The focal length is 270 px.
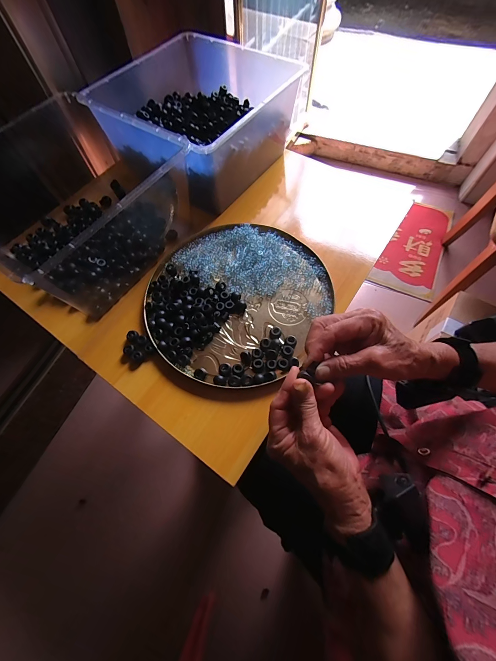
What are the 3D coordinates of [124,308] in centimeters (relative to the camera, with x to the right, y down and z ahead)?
(-20.1, -3.6, 44.3)

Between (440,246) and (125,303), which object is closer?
(125,303)

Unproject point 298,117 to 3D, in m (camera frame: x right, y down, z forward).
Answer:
(0.236, -0.994, 1.264)

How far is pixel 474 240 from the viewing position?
3.509 feet

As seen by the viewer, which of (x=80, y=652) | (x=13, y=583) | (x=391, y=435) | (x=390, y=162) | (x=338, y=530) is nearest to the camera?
(x=338, y=530)

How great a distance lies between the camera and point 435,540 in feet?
0.81

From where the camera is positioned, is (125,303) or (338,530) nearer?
(338,530)

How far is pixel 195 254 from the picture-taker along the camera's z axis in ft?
1.54

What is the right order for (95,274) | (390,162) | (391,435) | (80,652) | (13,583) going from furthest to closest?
(390,162) > (13,583) > (80,652) > (95,274) > (391,435)

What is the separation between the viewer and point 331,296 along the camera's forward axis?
0.43m

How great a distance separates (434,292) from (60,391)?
54.42 inches

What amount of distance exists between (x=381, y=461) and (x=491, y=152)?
1378 millimetres

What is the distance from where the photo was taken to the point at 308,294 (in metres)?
0.44

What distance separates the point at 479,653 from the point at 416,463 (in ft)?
0.56

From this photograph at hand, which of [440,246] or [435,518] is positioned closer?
[435,518]

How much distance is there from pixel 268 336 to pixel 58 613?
0.96m

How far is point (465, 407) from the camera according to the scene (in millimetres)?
388

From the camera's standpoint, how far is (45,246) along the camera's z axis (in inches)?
19.04

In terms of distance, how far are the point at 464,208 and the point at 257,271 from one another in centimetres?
127.5

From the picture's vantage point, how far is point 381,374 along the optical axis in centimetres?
26.9

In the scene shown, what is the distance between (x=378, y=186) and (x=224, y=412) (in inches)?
60.01

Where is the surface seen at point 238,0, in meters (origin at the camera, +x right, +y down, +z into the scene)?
(-0.022, -0.740, 0.608)

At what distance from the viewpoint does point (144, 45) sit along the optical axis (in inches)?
21.45
